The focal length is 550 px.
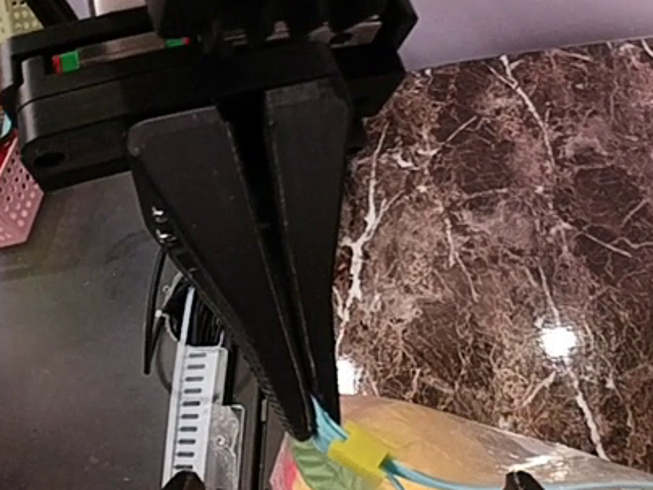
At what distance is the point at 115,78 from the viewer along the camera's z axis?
0.340ft

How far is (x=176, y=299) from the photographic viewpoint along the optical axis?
1.649ft

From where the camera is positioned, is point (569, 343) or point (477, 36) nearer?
point (569, 343)

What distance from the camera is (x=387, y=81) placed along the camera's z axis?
14.7 centimetres

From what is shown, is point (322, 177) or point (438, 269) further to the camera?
point (438, 269)

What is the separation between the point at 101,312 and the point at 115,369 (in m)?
0.069

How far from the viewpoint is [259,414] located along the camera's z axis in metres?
0.420

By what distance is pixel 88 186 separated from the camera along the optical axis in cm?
63.7

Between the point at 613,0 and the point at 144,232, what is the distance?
1.831 ft

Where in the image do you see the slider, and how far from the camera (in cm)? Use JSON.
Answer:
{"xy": [364, 451], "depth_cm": 12.1}

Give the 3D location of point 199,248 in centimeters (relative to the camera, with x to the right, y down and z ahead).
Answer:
(-2.6, 0.1, 11.0)

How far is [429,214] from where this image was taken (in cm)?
47.2

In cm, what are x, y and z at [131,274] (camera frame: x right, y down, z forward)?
(-19.7, 3.0, 53.7)

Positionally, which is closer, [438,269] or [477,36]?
[438,269]

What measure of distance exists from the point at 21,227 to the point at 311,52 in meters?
0.620

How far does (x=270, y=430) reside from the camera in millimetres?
408

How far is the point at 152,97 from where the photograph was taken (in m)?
0.105

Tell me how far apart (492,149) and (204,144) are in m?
0.426
